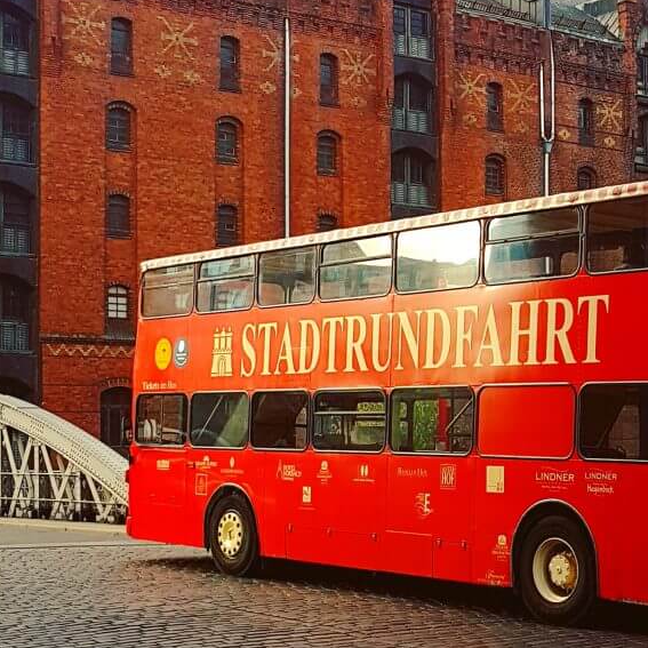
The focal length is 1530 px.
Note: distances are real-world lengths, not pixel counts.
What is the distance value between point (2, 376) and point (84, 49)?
9963 millimetres

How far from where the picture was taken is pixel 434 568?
14.9 metres

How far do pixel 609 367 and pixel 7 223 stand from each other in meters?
33.9

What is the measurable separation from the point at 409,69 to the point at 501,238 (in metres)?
38.4

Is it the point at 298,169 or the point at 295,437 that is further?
the point at 298,169

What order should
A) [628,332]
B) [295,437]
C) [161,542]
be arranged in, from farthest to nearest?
[161,542], [295,437], [628,332]

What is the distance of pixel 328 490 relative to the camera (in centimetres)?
1651

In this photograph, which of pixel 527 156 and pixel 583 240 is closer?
pixel 583 240

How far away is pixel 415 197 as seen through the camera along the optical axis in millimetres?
52470

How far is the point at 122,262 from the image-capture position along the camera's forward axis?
4643cm

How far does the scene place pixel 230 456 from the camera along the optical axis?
1825cm

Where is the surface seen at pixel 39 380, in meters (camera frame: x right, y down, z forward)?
(-8.07, 1.59, 44.37)

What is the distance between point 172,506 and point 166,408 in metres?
1.24

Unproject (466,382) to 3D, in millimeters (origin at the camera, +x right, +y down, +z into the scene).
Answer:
(1365, 557, 14580)

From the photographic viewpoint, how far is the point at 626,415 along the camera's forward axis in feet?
42.2

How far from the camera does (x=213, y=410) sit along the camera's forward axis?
60.9 feet

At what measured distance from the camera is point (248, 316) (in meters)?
17.9

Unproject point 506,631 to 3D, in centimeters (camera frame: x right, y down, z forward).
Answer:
(157, 264, 1309)

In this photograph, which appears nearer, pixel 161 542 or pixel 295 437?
pixel 295 437

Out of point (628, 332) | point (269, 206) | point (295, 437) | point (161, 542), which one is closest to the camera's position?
point (628, 332)

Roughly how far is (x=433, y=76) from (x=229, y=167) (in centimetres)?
843

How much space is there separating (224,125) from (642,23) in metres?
18.5

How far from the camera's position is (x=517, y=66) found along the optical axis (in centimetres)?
5412
